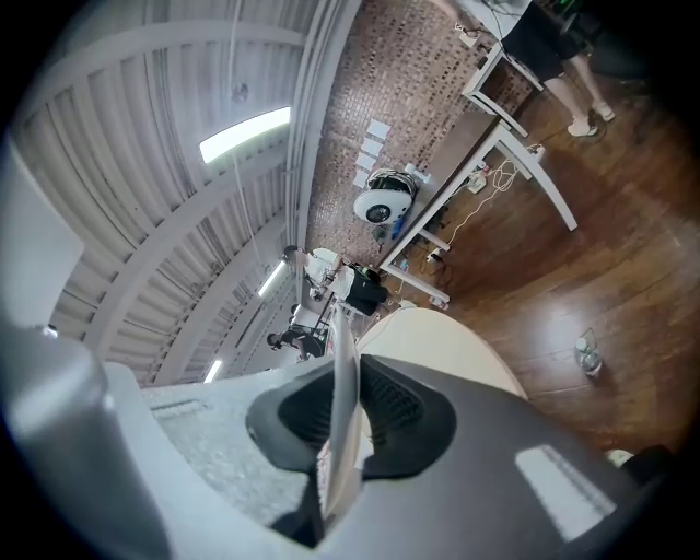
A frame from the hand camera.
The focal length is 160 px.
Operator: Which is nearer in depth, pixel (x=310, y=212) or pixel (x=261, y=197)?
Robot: Pixel (x=261, y=197), by the look of it.
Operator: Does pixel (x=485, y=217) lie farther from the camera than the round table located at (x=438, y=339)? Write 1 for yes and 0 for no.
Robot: 1
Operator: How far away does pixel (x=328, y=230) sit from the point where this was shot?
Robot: Roughly 12.1 ft from the viewpoint.
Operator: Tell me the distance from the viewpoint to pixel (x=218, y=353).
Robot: It's roughly 10.2 ft from the lens.
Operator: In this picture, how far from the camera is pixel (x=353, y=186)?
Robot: I'd estimate 8.7 ft.
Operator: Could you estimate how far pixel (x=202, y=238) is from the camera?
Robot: Maybe 5.7 ft.
